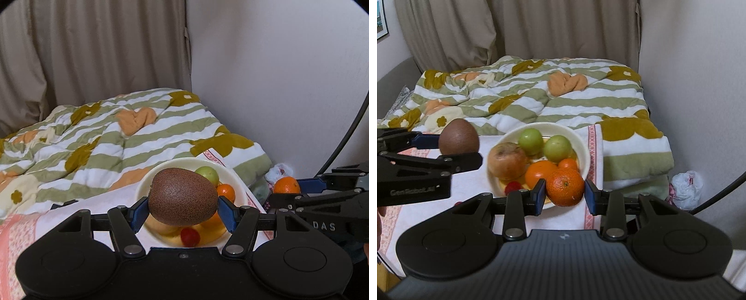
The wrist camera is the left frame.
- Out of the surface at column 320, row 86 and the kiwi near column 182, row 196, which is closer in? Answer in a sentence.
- Between the surface at column 320, row 86 and the kiwi near column 182, row 196, the one closer to the camera is the kiwi near column 182, row 196.
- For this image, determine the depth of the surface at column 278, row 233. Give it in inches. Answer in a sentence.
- The estimated depth of the surface at column 278, row 233 from the camera is 2.7 inches.
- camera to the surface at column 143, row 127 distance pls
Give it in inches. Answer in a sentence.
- Seen from the camera, the surface at column 143, row 127 lies at a depth of 32.8 inches.
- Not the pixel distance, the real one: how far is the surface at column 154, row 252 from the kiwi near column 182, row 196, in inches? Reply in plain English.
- Straight-line distance, the surface at column 154, row 252 to the kiwi near column 182, row 196: 2.8 inches.
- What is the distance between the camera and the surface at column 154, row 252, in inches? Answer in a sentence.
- The range from the camera to the surface at column 154, row 252 is 2.4 inches.
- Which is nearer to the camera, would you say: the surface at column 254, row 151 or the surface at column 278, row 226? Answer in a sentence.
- For the surface at column 254, row 151 versus the surface at column 278, row 226, closer to the camera is the surface at column 278, row 226.
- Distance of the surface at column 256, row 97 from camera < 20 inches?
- no
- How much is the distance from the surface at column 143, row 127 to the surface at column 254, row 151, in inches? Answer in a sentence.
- The vector from the surface at column 143, row 127 to the surface at column 254, row 151 has a length of 21.3 inches.
